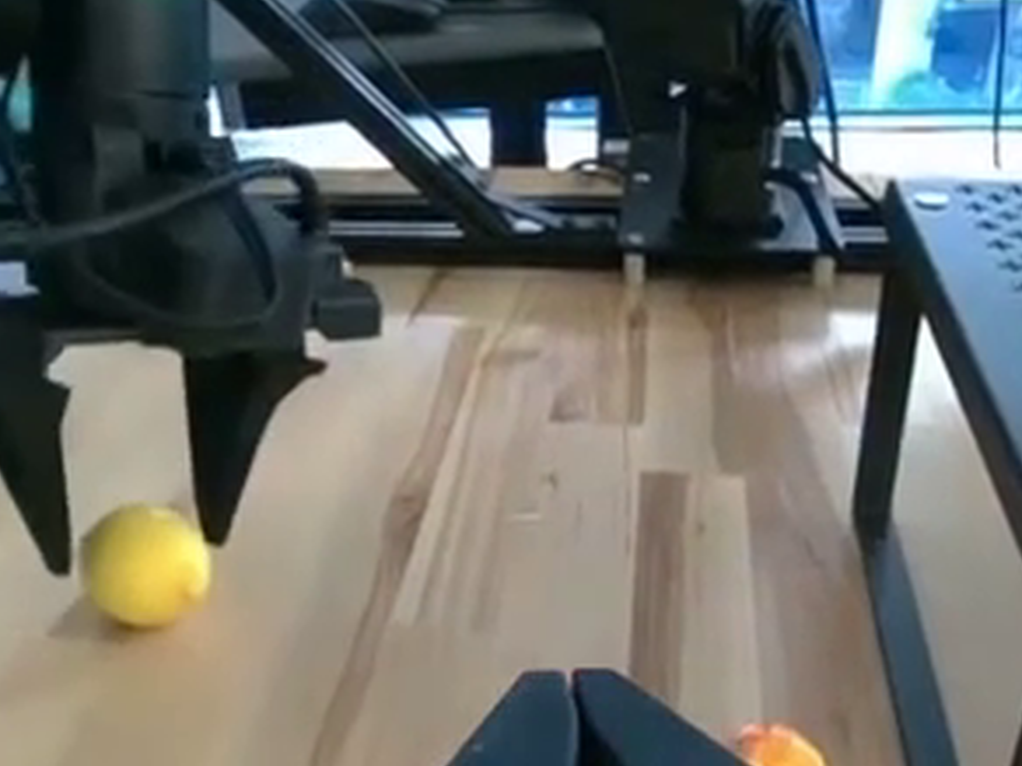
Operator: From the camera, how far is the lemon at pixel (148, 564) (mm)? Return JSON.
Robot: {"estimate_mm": 400}
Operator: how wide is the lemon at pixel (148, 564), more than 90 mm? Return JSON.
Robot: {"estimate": false}
